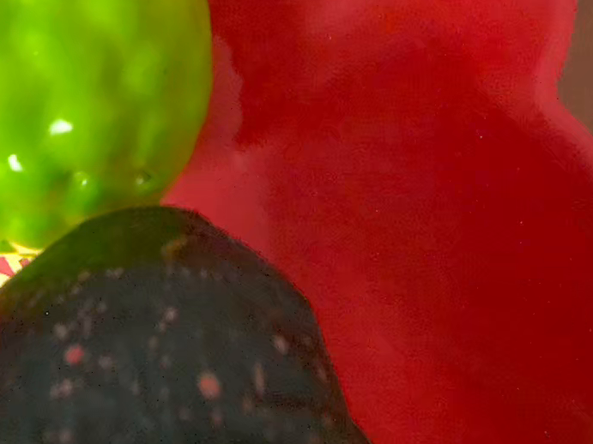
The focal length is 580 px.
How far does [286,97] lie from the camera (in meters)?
0.147

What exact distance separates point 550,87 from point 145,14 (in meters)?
0.072

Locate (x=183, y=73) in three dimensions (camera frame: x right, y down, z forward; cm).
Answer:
(-2.1, -2.5, 10.1)

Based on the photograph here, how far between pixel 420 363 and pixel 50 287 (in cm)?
9.2

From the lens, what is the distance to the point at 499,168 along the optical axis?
0.124m

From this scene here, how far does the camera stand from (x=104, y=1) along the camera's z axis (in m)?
0.084

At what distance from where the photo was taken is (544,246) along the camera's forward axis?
0.124m

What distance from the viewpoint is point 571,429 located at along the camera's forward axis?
0.125 m

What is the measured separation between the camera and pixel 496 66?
117 millimetres

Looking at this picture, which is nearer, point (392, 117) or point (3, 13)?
point (3, 13)

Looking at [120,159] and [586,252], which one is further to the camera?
[586,252]

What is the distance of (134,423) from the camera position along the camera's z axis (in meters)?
0.062

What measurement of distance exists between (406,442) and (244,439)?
0.081 meters

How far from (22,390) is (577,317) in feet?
0.326

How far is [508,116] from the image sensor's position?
4.67 inches

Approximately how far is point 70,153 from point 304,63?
71 mm

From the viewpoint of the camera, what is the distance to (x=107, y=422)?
2.43 inches

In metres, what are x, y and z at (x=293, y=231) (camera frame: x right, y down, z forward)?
(-0.002, 0.002, 0.154)

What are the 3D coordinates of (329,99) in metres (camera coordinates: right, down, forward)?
(0.007, -0.028, 0.142)

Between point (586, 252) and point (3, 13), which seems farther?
point (586, 252)

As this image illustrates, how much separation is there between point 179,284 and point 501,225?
0.256ft
